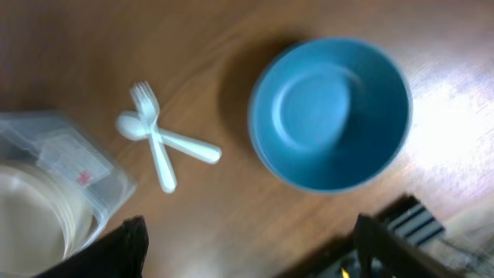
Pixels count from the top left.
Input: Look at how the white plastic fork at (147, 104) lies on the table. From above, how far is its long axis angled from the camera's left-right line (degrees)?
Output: 76
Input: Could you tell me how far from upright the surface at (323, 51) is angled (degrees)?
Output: 38
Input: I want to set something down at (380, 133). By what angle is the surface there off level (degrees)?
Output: 62
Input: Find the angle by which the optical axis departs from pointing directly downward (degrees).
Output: 15
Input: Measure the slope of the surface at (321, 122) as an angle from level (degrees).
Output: 1
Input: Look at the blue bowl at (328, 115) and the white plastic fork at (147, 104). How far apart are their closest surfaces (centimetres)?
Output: 13.4
